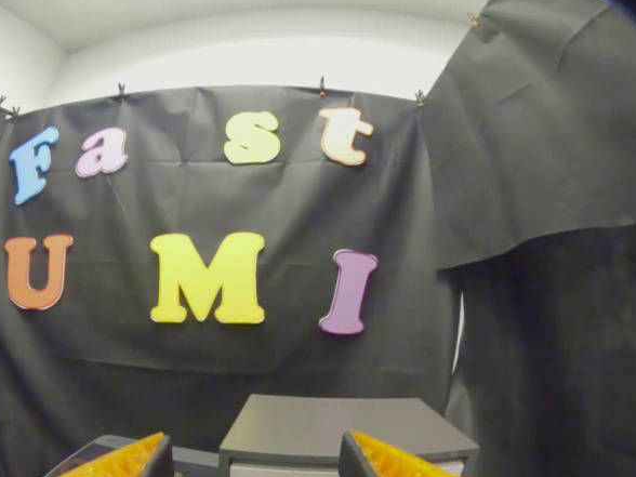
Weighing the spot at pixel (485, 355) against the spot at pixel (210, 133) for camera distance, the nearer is the spot at pixel (485, 355).
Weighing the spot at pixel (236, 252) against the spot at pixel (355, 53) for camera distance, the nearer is the spot at pixel (236, 252).
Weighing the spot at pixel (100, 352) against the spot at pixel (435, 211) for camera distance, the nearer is the spot at pixel (100, 352).
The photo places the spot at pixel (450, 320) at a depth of one hundred three centimetres.
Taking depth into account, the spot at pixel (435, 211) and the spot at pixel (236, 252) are sixty-eight centimetres apart.
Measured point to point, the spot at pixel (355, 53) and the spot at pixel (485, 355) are one hundred forty-four centimetres apart.
